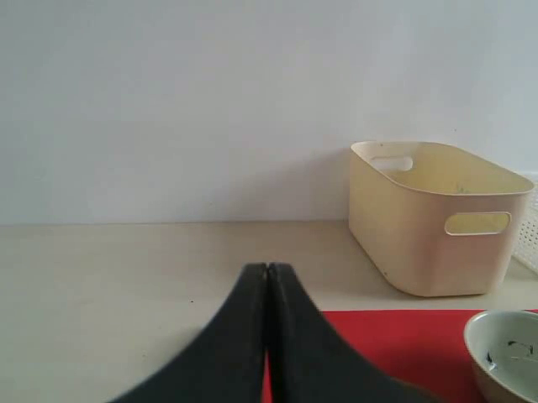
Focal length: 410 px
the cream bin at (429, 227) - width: 244 mm.
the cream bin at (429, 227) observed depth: 467 mm.
